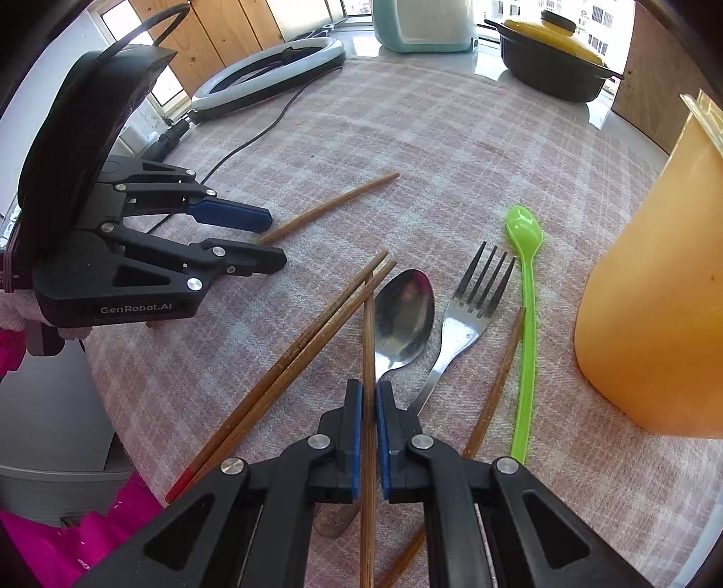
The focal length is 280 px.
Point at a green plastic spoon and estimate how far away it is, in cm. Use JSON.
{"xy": [526, 294], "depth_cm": 13.6}
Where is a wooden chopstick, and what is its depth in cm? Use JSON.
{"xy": [368, 326], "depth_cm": 13.7}
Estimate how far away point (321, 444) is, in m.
0.075
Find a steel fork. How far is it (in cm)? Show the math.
Pixel: (470, 308)
Edge pixels: (442, 323), (476, 340)
Size in the image = √((476 − 442)² + (340 − 323)²) = 38 px
Actual size ≈ 2.0 cm
Depth = focal length × actual size / size in the image = 280 × 2.0 / 38 = 14.7 cm
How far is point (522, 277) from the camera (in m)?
0.142
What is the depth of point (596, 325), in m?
0.101
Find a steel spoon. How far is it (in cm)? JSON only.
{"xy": [404, 311], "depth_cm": 13.8}
